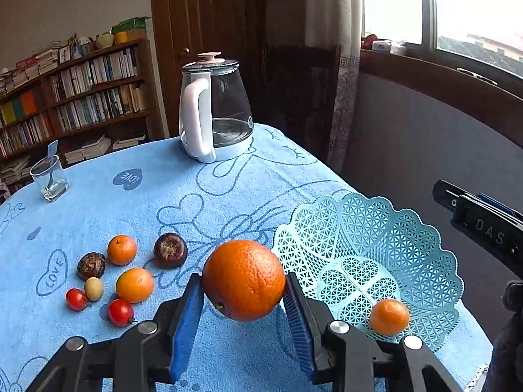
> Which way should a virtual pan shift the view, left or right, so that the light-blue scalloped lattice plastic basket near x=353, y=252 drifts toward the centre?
right
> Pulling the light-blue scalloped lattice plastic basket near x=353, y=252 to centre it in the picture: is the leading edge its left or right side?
left
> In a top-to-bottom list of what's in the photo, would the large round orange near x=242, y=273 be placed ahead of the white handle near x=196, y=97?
no
